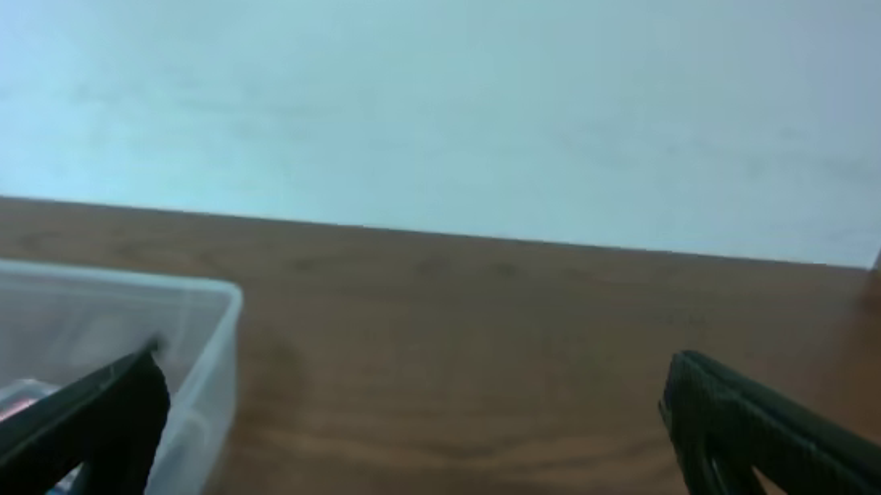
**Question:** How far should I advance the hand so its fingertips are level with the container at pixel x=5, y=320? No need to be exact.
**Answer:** around 23 centimetres

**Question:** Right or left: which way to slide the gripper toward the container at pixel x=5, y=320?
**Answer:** left

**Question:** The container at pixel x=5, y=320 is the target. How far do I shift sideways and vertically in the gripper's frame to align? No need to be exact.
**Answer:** left 29 centimetres, down 16 centimetres

